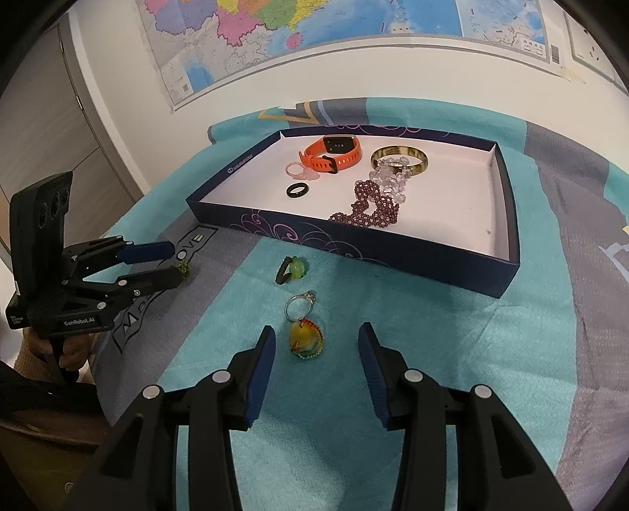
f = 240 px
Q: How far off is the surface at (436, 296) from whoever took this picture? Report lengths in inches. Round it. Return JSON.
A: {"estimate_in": 5}
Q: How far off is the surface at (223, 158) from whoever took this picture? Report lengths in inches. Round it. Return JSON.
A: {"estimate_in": 16}
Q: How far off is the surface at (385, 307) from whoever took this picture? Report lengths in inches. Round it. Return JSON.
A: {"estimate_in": 5}
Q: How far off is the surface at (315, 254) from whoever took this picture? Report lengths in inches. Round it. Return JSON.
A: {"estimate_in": 7}
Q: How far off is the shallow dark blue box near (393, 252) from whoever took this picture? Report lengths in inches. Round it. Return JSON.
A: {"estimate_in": 5}
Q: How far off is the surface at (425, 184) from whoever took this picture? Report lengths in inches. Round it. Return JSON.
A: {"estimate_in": 8}
